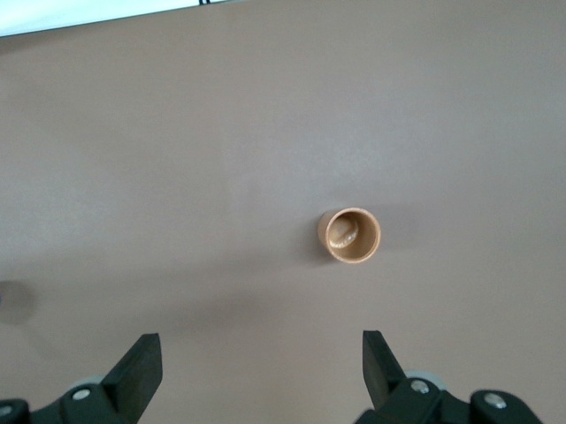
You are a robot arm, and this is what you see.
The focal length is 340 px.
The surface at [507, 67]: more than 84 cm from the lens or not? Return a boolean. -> false
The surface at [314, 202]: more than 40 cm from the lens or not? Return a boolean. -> true
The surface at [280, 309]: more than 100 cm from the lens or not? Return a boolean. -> false
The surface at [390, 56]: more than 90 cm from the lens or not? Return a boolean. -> false
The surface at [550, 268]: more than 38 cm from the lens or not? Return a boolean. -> true
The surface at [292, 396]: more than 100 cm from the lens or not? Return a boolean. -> false
